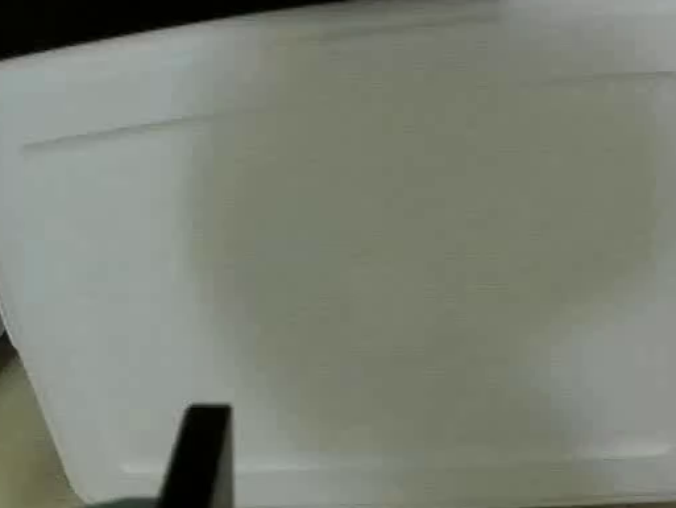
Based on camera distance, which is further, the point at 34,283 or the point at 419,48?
the point at 34,283

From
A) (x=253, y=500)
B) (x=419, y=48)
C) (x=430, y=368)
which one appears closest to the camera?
(x=419, y=48)

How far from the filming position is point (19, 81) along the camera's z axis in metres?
0.688

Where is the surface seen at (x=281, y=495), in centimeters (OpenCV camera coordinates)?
(-4.9, 20.8, 81.8)

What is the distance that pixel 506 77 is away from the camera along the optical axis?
63.9cm

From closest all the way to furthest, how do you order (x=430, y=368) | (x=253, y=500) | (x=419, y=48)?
1. (x=419, y=48)
2. (x=430, y=368)
3. (x=253, y=500)

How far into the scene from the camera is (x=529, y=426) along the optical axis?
0.762 metres

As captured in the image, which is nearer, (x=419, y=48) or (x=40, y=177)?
(x=419, y=48)

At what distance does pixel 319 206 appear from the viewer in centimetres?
69.9

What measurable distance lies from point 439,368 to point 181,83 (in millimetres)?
288

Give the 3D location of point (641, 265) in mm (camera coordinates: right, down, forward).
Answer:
(213, 9, 692)

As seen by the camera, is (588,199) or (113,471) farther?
(113,471)

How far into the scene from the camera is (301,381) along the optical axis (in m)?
0.769

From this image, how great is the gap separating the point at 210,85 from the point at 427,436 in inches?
12.82

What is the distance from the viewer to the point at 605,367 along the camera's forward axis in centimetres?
73.1

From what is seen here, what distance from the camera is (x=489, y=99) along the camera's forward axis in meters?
0.649

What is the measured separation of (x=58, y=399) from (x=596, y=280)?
44.8 cm

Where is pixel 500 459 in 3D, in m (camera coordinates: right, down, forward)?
(0.131, 0.167, 0.776)

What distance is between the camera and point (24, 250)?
74.5cm

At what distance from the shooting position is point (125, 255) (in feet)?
2.416

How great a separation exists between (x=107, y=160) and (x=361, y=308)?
216 millimetres

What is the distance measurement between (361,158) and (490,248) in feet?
0.373

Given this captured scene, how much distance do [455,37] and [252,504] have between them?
0.432m
